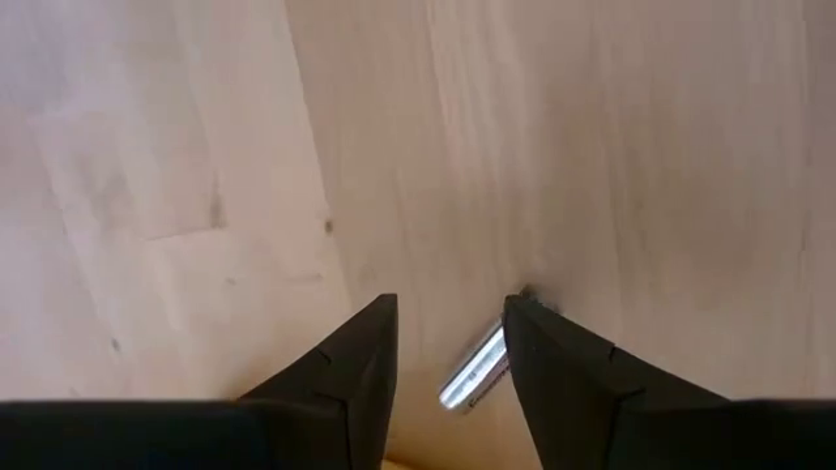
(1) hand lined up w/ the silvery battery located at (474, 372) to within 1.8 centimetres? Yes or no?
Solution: no
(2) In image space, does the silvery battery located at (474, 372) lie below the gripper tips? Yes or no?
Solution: yes
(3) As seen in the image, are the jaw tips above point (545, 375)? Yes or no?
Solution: yes
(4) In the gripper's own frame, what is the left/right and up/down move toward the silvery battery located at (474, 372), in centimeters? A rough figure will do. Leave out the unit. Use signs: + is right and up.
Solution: 1, -4
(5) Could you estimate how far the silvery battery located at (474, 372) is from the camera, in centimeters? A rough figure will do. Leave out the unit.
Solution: 14
